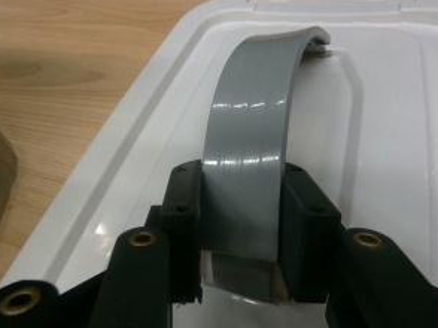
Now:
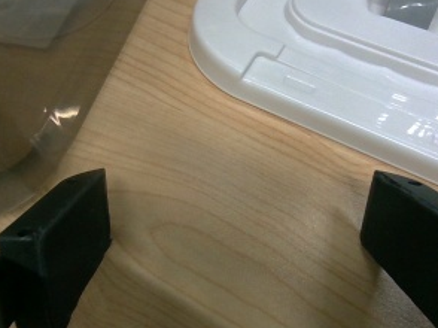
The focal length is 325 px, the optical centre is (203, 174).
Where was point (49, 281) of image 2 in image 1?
on the gripper
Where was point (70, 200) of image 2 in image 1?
on the gripper
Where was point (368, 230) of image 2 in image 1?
on the gripper
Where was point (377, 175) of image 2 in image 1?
on the gripper
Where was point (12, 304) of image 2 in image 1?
on the gripper
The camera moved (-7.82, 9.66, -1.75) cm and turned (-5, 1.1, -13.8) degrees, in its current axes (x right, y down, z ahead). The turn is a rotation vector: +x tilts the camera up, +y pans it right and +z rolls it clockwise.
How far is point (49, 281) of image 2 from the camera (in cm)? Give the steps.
Match in image 1: it moves with the camera, so can't triangulate
Depth by eye ~ 6.2 cm
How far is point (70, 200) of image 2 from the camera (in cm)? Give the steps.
Match in image 1: it moves with the camera, so can't triangulate
Depth by eye ~ 7.1 cm
